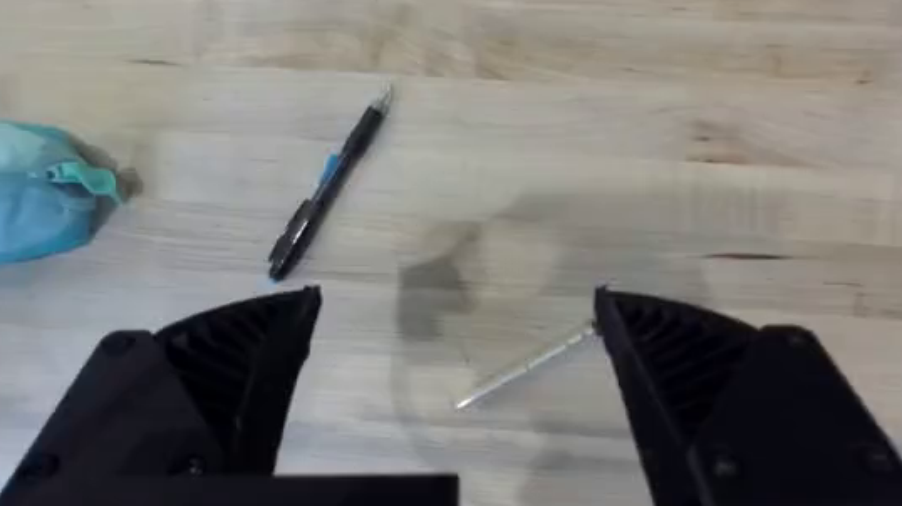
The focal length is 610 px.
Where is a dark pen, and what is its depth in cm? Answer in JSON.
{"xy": [327, 186], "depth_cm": 39.5}
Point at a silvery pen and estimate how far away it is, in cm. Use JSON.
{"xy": [527, 367], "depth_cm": 39.5}
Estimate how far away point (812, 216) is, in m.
0.387
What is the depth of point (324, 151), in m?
0.402
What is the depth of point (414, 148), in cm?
39.9
